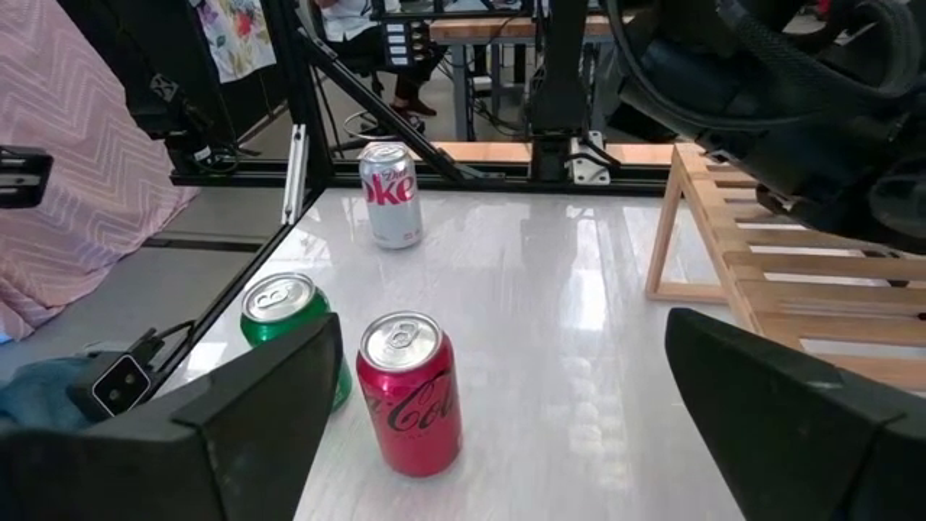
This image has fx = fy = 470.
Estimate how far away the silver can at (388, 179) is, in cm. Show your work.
Actual size ~ 13.2 cm
Endpoints: (383, 143), (398, 248)
Apparent size = sqrt((398 - 383)**2 + (248 - 143)**2) = 106 px
Distance = focal length * actual size / apparent size = 470 * 13.2 / 106 = 58.5 cm
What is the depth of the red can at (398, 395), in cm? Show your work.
Actual size ~ 5.9 cm
Endpoints: (367, 399), (456, 389)
Apparent size = sqrt((456 - 367)**2 + (399 - 389)**2) = 90 px
Distance = focal length * actual size / apparent size = 470 * 5.9 / 90 = 30.8 cm
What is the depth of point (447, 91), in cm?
300.4
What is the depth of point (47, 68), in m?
2.003
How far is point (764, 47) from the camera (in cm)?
18.0
